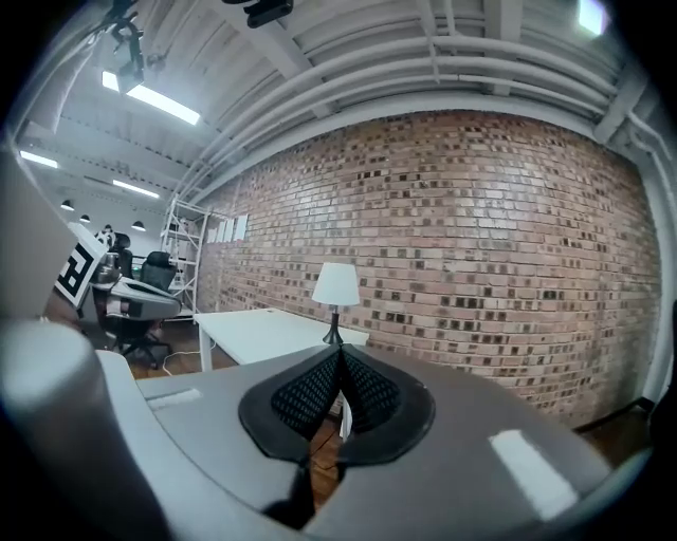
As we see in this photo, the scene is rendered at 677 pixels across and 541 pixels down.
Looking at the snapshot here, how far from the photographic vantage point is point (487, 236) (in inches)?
25.93

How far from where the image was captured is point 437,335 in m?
0.72

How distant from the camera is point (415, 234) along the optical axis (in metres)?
0.83

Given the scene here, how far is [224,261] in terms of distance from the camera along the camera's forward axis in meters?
1.68

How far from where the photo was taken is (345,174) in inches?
42.29

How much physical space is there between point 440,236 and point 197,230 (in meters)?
3.56

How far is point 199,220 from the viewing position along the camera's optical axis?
7.660 ft

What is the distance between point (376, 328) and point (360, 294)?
0.22 m

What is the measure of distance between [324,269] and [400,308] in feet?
1.53

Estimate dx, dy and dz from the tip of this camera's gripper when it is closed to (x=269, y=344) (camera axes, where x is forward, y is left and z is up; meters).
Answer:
(0.472, 0.283, -0.265)

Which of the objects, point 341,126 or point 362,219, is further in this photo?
point 341,126

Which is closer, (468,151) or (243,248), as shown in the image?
(468,151)

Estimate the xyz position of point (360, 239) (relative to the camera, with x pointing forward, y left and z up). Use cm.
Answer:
(97.0, -11.9, 16.9)

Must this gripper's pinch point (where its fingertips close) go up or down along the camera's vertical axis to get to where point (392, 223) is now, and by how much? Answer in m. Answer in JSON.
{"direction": "up", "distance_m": 0.306}

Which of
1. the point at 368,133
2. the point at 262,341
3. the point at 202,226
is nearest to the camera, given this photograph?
the point at 262,341

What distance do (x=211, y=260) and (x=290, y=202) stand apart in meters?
1.60

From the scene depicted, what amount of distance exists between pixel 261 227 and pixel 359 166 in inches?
40.37

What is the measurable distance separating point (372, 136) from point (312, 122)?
82.8cm

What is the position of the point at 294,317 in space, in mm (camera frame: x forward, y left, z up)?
(1033, 314, -346)

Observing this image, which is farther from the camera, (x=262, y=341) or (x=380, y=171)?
(x=380, y=171)

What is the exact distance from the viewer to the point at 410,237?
0.84 meters

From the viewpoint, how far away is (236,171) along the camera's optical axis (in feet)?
6.33

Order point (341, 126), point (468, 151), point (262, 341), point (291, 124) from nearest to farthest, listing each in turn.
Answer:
point (262, 341) < point (468, 151) < point (341, 126) < point (291, 124)

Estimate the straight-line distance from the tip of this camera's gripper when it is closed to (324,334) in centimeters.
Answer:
75.4

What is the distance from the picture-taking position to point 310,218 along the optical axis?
3.811ft

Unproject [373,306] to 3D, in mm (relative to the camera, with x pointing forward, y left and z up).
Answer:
(886, -189, -230)

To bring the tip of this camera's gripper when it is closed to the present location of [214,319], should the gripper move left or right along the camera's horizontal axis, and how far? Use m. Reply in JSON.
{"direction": "left", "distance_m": 0.671}
